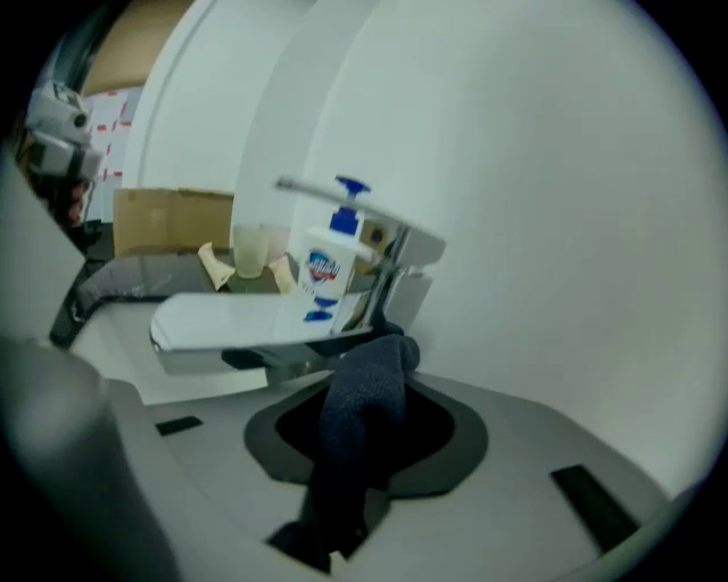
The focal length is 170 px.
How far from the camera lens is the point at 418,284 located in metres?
0.103

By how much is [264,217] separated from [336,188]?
1.055 ft

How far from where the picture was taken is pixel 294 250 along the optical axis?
526 mm

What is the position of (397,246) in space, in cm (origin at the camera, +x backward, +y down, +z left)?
(-8.3, -2.0, -1.7)

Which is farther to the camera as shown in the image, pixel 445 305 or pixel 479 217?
pixel 445 305

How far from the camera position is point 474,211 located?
0.125m

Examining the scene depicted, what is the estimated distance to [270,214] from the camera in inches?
19.54

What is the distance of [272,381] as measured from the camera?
156 mm

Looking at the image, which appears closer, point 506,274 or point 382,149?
point 506,274

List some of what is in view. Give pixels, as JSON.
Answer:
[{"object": "faucet", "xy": [229, 322]}]

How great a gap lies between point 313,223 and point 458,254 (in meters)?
0.361

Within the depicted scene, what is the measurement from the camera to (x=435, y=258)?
4.04 inches

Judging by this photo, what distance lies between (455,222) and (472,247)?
29mm

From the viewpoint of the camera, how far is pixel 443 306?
0.154 meters

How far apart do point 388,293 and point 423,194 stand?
0.434 feet

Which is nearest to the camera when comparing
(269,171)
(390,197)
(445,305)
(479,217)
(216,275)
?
(479,217)

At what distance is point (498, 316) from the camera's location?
0.373 feet

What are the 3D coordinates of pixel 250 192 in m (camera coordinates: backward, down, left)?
(-0.434, -0.291, 0.350)
